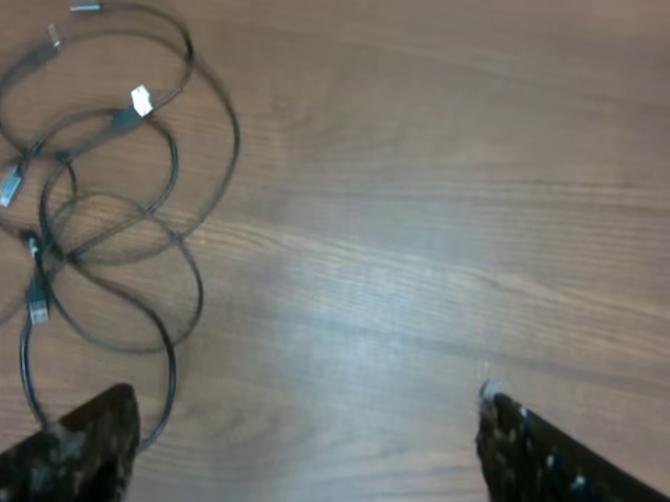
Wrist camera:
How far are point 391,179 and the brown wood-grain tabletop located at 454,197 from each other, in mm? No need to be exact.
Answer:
62 mm.
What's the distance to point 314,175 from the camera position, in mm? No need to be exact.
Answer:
425 mm.
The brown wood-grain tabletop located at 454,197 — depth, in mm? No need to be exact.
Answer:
437 mm.
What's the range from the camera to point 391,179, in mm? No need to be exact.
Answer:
433 mm.
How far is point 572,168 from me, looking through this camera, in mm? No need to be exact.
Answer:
459 mm.
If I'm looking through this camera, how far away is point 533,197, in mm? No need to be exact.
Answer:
447 mm.
